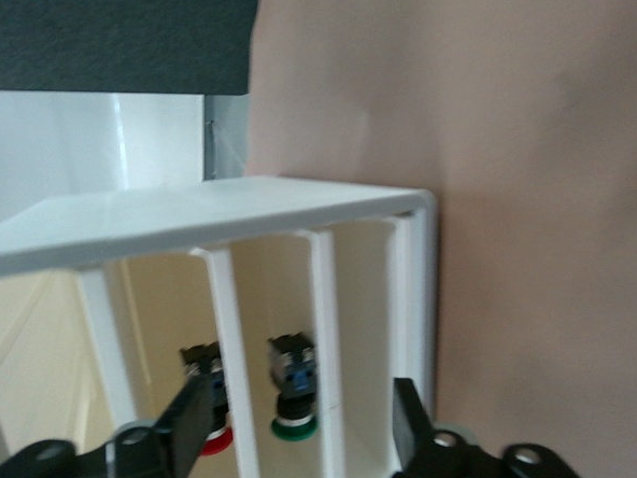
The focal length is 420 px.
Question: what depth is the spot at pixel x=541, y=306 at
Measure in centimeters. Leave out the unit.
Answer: 23.5

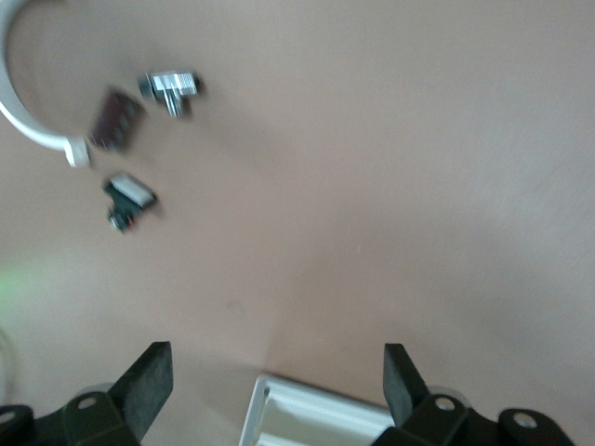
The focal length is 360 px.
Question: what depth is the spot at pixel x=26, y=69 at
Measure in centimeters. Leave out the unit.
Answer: 39.1

